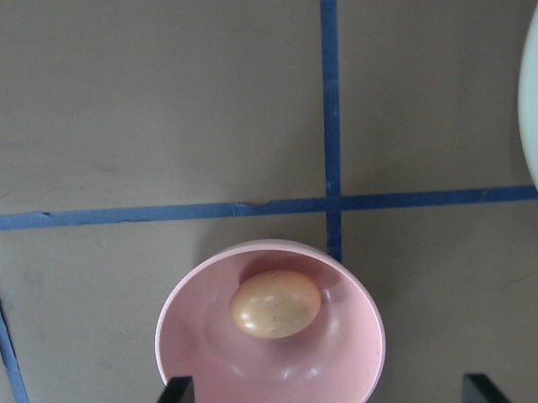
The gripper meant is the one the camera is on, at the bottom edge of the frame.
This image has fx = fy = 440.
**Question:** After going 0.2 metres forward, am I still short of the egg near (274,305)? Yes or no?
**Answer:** No

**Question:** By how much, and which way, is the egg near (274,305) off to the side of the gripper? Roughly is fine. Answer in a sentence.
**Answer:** In the left-right direction, the egg near (274,305) is displaced from the claw by 2 centimetres left.

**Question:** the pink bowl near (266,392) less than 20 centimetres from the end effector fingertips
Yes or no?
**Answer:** Yes

